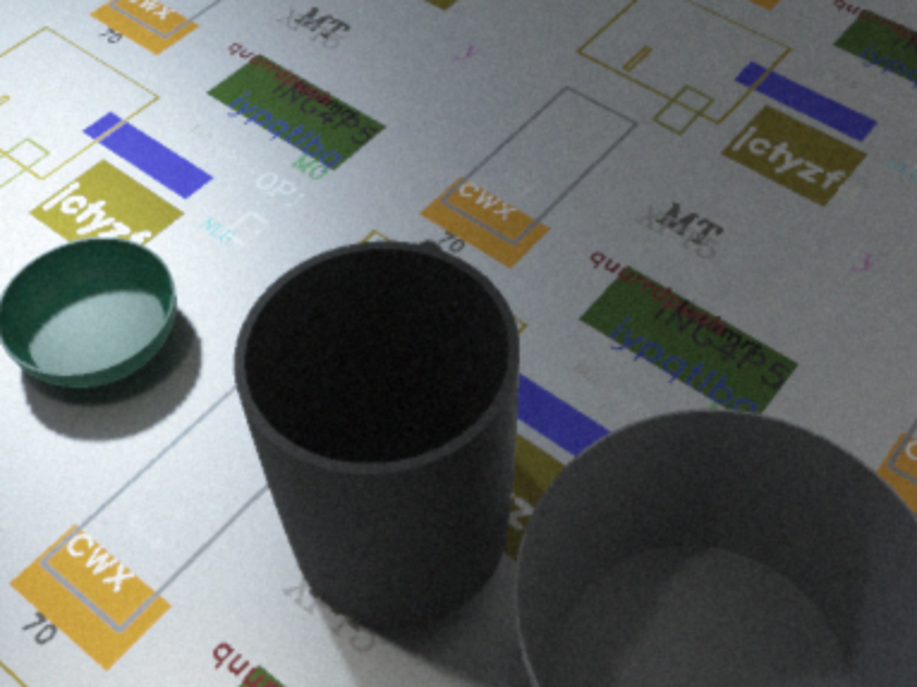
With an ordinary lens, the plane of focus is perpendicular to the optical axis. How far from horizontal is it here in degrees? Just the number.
36
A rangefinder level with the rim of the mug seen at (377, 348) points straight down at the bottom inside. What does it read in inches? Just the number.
4.7
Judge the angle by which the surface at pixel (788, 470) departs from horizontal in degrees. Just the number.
80
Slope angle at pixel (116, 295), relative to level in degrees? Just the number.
0
